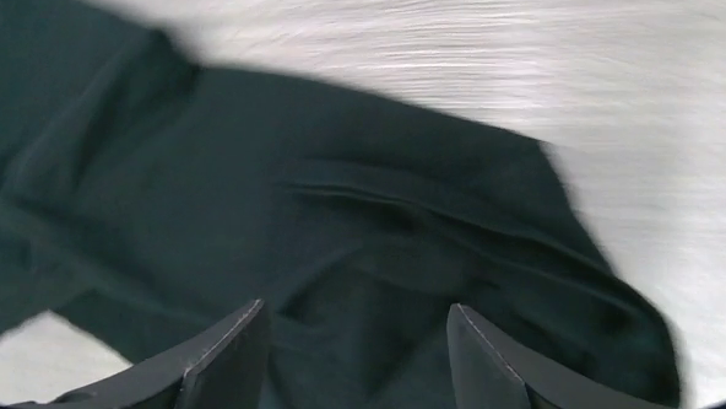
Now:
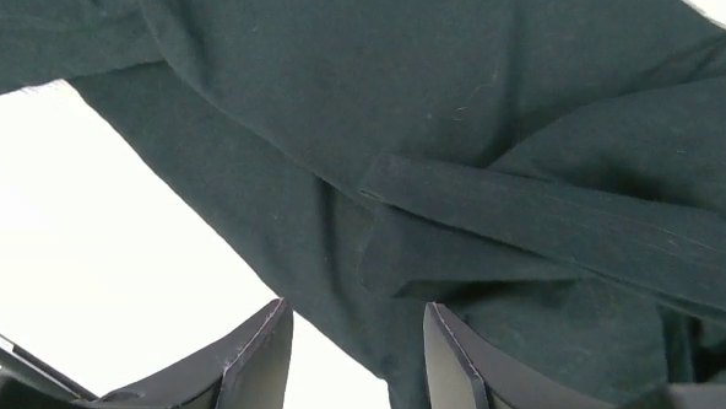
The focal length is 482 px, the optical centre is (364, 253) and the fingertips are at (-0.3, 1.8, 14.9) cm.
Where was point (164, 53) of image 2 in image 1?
[93, 285]
